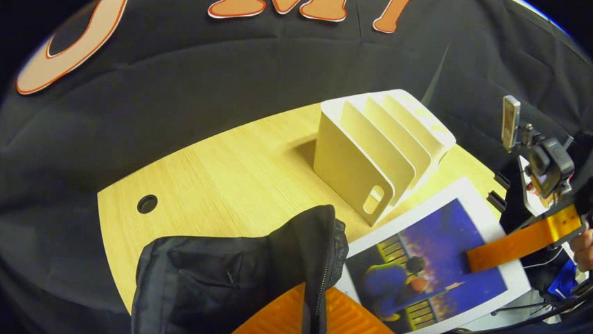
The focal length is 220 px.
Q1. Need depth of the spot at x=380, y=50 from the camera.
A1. About 67.6 centimeters.

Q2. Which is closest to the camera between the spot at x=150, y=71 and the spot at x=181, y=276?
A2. The spot at x=181, y=276.

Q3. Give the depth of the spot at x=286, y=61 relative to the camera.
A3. About 53.2 centimeters.

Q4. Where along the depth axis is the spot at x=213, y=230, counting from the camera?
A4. About 39.0 centimeters.

